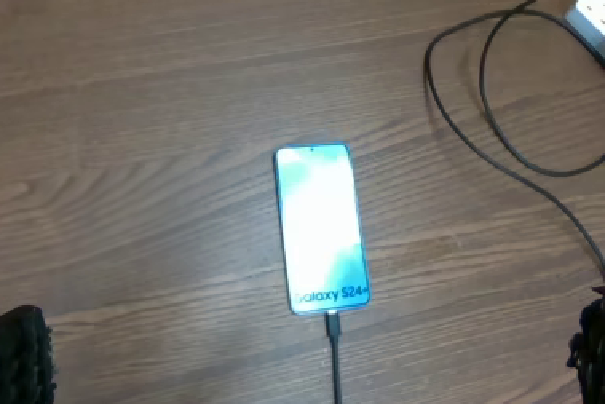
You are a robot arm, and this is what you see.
Input: In image terms, is the phone at 321,232 left of the end effector?
Output: No.
Input: How far ahead of the fingertips, in the direction they point, is the phone at 321,232?
Output: Something like 13.3 inches.
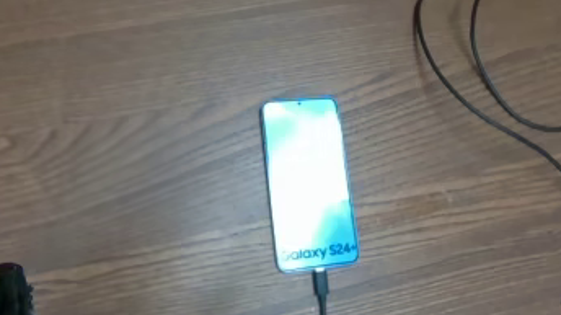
Input: In image terms, is the phone at 309,188 left of the end effector?
Output: No.
Input: How far ahead of the fingertips, in the direction they point, is the phone at 309,188?
Output: Something like 13.3 inches.
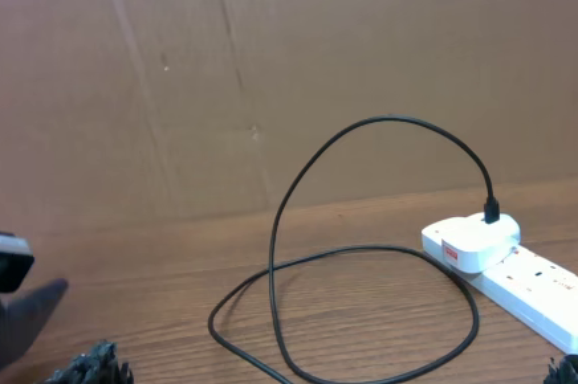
Input: In image terms, is the white power strip at 573,313 left of the end effector?
Output: No.
Input: How far ahead of the fingertips, in the direction they point, is the white power strip at 573,313?
Output: Something like 7.6 inches.
